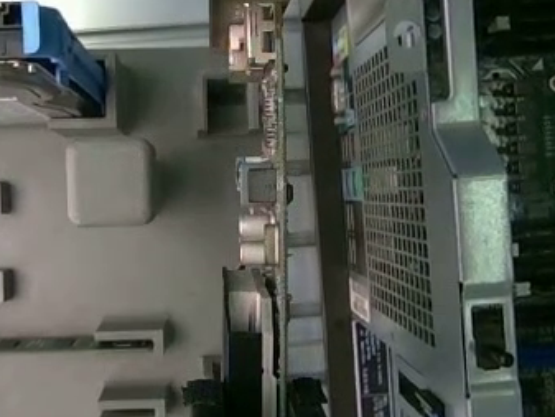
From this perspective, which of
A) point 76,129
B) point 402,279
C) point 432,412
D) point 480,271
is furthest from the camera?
point 76,129

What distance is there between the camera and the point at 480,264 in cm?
20.1

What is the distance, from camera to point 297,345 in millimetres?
367

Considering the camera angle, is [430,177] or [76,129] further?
[76,129]

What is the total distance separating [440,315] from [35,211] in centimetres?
22.6

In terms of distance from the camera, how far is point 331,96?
1.124 ft

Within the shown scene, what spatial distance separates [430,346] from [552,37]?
20.9cm

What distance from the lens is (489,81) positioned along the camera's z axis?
35.4 cm

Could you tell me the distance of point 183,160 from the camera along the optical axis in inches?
13.87

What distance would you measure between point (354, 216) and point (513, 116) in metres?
0.10

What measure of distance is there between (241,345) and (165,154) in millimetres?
223

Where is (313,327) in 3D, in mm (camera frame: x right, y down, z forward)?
(20, 66, 364)

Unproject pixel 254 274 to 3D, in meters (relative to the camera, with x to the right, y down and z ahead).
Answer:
(-0.006, 0.016, 0.155)

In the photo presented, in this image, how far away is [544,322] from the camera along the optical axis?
0.36 meters

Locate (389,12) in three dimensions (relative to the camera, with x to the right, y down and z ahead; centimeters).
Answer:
(3.6, -6.3, 21.2)

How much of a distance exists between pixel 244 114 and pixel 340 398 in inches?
6.31

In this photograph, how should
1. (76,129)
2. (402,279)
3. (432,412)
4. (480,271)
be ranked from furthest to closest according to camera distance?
(76,129)
(402,279)
(432,412)
(480,271)

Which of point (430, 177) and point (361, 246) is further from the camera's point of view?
point (361, 246)

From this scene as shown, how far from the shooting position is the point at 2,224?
34.2 cm

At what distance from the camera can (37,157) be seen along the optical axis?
34.3 centimetres

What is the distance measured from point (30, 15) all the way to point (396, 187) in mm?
147

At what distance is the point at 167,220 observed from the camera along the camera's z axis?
35.2 centimetres

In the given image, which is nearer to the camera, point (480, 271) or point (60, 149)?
point (480, 271)
